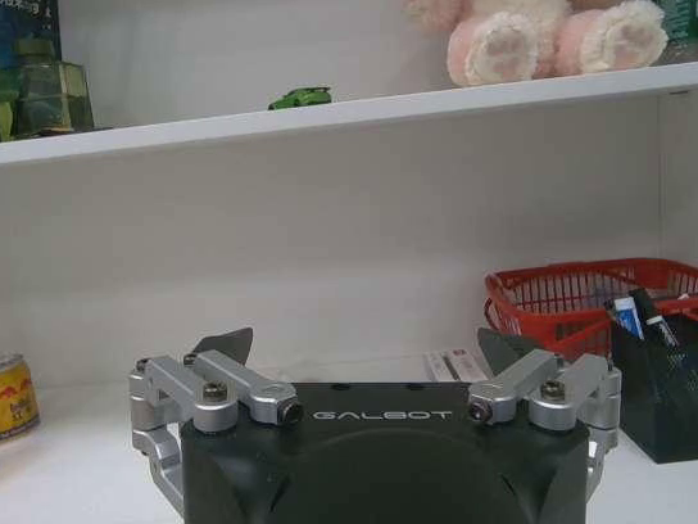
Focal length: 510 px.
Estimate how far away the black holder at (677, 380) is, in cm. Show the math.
Real size ≈ 12.8 cm
Endpoints: (670, 317), (686, 460)
Apparent size = √((686 − 670)² + (460 − 317)²) = 144 px
Distance from the camera = focal length × real size ÷ apparent size = 510 × 12.8 ÷ 144 = 45.3 cm
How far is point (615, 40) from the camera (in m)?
0.44
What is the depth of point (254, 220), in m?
0.69
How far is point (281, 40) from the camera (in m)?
0.66
